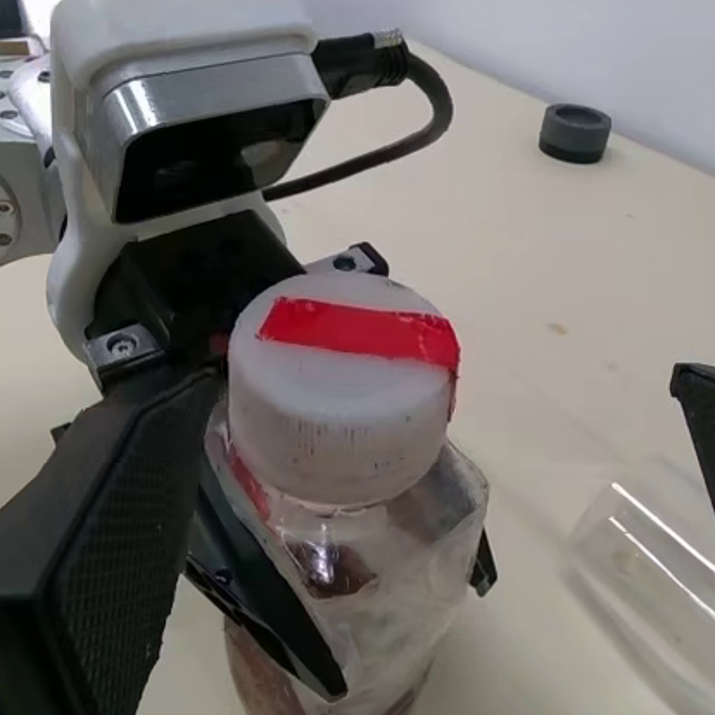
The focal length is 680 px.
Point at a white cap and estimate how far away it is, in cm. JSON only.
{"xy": [339, 429], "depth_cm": 10.1}
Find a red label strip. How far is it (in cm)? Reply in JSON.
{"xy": [392, 334], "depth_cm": 11.2}
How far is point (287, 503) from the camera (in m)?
0.119
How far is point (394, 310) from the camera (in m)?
0.116
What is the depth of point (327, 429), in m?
0.101
